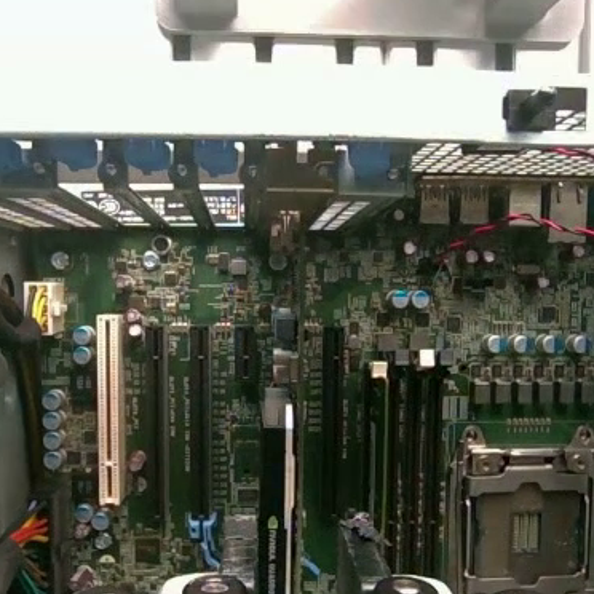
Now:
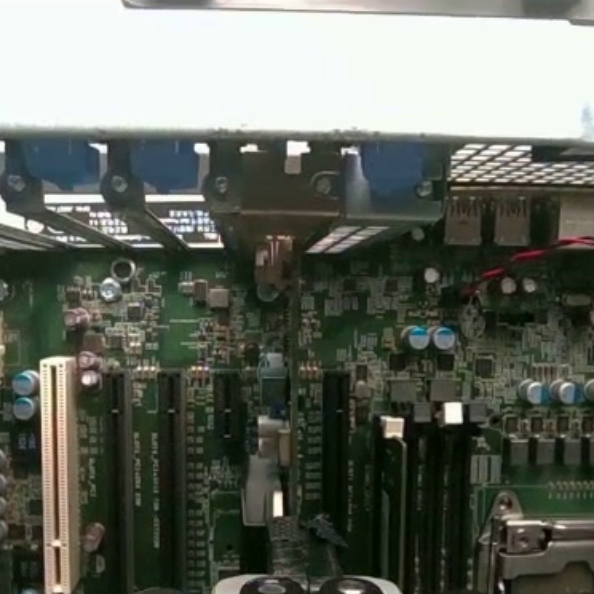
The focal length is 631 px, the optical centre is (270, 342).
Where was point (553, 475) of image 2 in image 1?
[510, 412]
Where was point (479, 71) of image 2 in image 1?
[417, 98]
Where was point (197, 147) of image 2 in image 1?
[236, 145]
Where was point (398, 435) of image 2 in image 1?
[383, 375]
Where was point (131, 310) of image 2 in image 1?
[168, 277]
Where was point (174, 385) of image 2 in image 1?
[203, 337]
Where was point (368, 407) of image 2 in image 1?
[359, 357]
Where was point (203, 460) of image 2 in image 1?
[225, 399]
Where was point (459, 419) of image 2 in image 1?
[432, 362]
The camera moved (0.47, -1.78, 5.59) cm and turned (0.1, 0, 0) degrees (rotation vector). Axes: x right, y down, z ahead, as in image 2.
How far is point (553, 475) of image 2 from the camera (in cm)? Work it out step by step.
Match in image 1: (510, 412)
Lens distortion: small
Without the rotation = (510, 412) rotated by (-0.1, 0, 0) degrees = (510, 413)
Disparity in y = 413 - 475 = -62 px
Pixels from centre = 413 - 342 = 71 px
Depth = (focal length · move down - pixels from centre · move ahead) / disparity = (631 · (-1.78) - 71 · 5.59) / (-62) = (-1123.18 - 396.89) / (-62) = -1520.07 / (-62) = 24.5 cm
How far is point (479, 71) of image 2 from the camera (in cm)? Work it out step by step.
Match in image 1: (417, 98)
Lens distortion: small
Without the rotation = (417, 98) rotated by (-0.1, 0, 0) degrees = (417, 99)
Disparity in x = 417 - 479 = -62 px
Pixels from centre = 417 - 270 = 147 px
Depth = (focal length · move right - pixels from centre · move ahead) / disparity = (631 · 0.47 - 147 · 5.59) / (-62) = (296.57 - 821.73) / (-62) = -525.16 / (-62) = 8.5 cm
